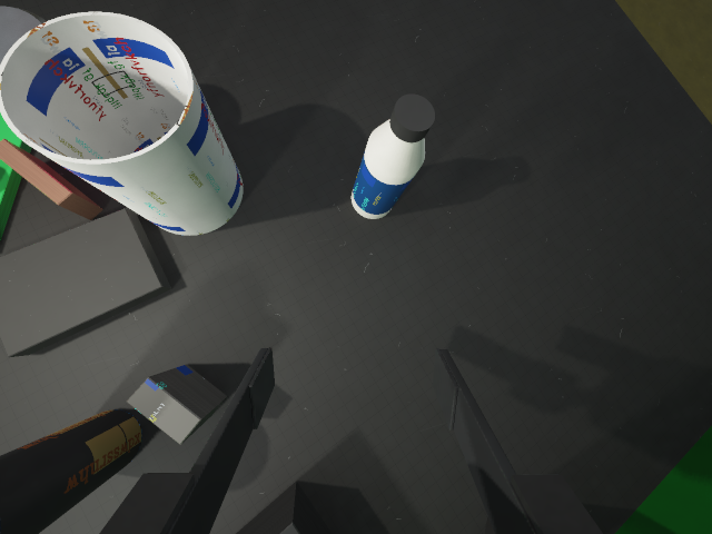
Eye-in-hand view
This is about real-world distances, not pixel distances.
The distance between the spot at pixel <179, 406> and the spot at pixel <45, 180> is 23.6 centimetres.
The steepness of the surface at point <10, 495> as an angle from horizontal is 90 degrees.
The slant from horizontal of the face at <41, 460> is 90 degrees.
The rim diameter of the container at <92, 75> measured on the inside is 10.2 centimetres.
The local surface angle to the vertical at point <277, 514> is 0 degrees.
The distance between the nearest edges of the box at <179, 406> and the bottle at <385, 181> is 23.6 centimetres.
